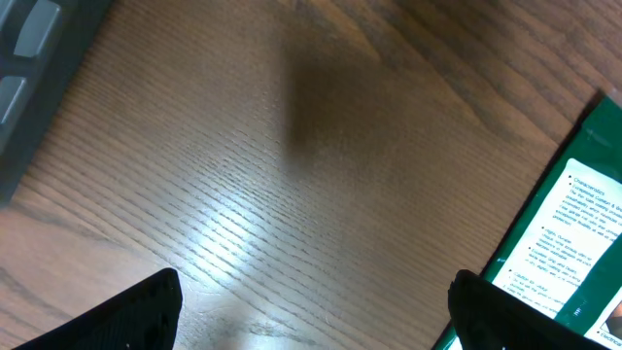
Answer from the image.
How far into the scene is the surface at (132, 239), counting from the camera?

Approx. 20.5 centimeters

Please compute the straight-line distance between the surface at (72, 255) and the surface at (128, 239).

Approx. 4.0 centimeters

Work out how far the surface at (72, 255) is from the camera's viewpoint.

Approx. 20.6 centimeters

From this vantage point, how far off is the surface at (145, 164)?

Approx. 19.8 centimeters

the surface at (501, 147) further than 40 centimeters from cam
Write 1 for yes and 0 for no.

0

